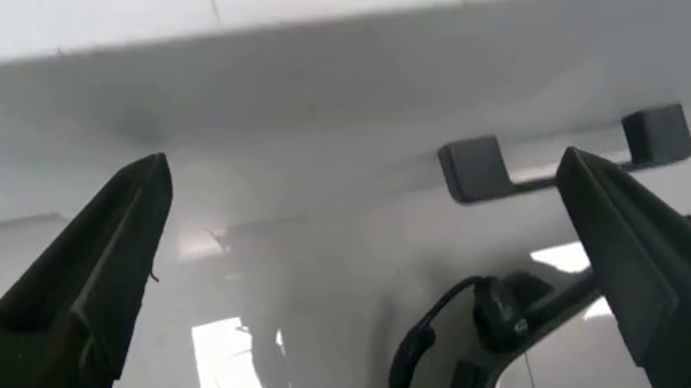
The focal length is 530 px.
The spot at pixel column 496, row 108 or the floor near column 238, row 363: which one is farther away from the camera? floor near column 238, row 363
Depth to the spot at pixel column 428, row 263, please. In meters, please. 0.647
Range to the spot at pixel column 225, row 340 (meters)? 0.597
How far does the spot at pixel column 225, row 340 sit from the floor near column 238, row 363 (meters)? 0.030
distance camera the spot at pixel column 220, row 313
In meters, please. 0.605
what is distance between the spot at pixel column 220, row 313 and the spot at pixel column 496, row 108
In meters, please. 0.517
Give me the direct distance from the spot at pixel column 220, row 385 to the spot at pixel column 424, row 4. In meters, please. 0.582
